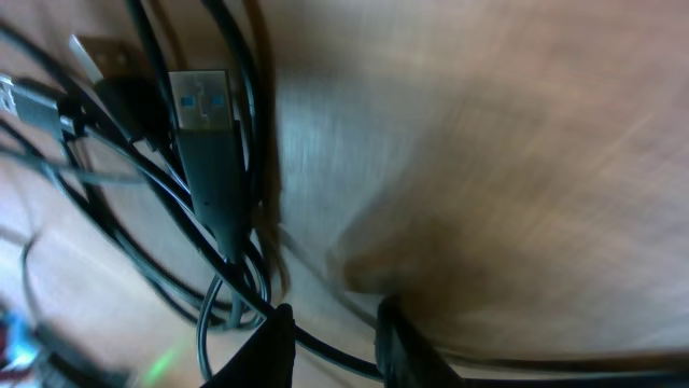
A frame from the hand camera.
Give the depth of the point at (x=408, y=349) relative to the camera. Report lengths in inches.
2.7

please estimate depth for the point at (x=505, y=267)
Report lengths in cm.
7.2

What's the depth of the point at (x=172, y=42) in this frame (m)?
0.087

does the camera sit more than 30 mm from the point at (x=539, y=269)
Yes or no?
Yes

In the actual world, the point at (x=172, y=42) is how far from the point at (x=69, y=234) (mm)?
174

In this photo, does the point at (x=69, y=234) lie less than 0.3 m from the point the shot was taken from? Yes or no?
Yes

